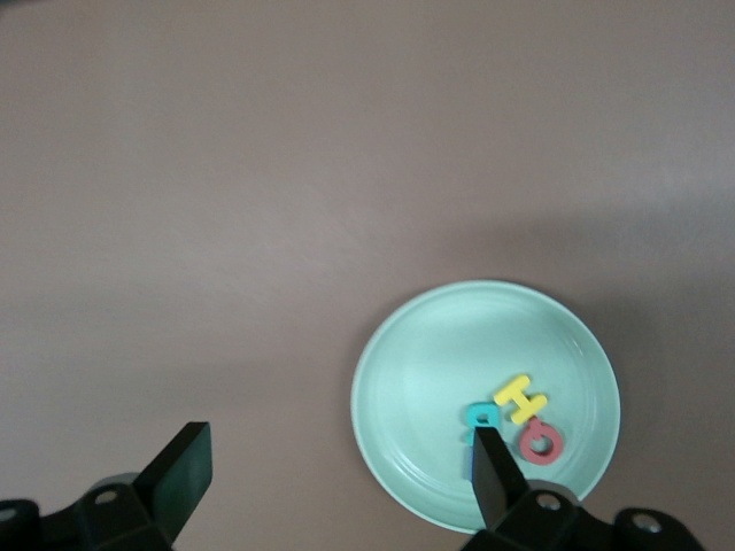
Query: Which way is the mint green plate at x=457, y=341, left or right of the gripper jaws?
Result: right
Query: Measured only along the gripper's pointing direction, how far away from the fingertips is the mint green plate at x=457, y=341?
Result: 19.3 centimeters
